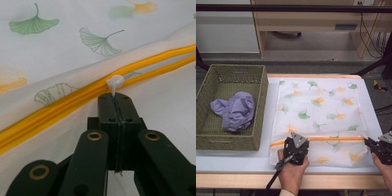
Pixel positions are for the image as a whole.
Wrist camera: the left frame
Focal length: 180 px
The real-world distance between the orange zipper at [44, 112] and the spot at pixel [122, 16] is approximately 0.179 m.
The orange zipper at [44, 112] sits 0.117 m from the camera.
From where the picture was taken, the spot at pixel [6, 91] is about 0.145 m away.
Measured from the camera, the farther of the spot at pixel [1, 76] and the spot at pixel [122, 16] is the spot at pixel [122, 16].
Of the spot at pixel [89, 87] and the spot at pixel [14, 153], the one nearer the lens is the spot at pixel [14, 153].
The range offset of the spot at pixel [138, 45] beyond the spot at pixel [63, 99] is 0.082 m.
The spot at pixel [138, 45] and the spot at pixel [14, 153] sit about 0.167 m from each other.
